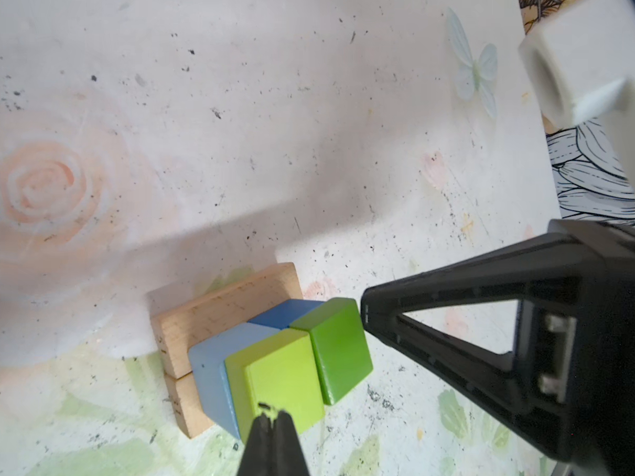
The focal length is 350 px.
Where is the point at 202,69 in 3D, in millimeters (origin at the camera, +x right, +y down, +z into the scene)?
(-60, -81, 176)

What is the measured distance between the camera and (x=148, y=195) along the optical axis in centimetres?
15.3

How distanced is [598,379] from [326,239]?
13.8 centimetres

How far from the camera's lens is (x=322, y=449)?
210mm

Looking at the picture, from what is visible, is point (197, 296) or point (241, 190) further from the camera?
point (241, 190)

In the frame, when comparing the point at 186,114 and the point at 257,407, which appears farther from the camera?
the point at 186,114

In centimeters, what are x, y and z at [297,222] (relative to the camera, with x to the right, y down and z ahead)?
(-1.3, -0.9, 21.0)

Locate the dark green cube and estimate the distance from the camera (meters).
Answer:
[338, 350], 0.142 meters

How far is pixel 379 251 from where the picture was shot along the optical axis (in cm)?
25.9

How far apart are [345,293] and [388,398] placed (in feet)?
0.26

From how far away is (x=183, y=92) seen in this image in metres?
0.17

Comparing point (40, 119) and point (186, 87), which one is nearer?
point (40, 119)

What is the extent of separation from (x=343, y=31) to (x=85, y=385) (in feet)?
0.83

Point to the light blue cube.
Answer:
(213, 375)

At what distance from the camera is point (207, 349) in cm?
14.0

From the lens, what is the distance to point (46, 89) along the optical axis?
129mm

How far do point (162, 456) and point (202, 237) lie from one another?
0.09 m

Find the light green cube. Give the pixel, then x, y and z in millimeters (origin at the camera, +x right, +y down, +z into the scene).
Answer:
[281,385], at (-13, 48, 122)

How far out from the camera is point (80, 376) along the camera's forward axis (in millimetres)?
129

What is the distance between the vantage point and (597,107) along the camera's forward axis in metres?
0.11
